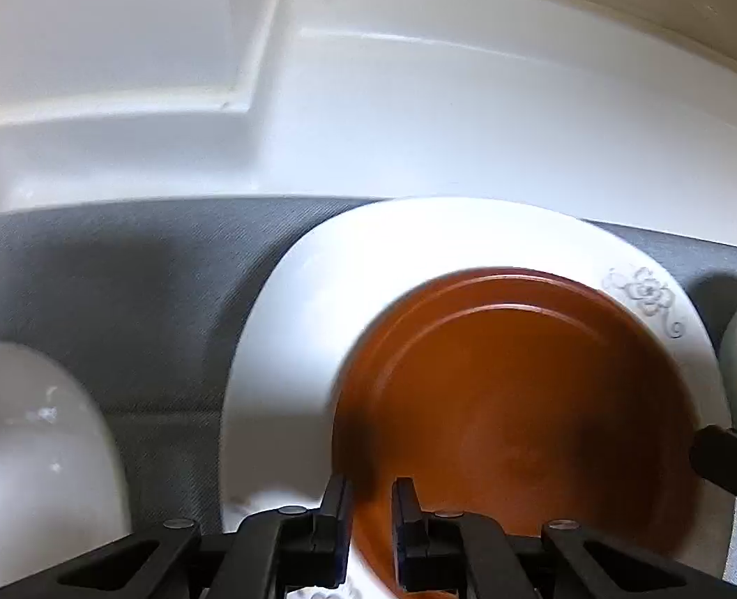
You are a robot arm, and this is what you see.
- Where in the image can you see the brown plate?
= <521, 402>
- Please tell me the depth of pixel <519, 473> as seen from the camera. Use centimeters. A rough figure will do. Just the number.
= 18
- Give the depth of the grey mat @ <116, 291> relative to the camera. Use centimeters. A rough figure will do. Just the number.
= 22
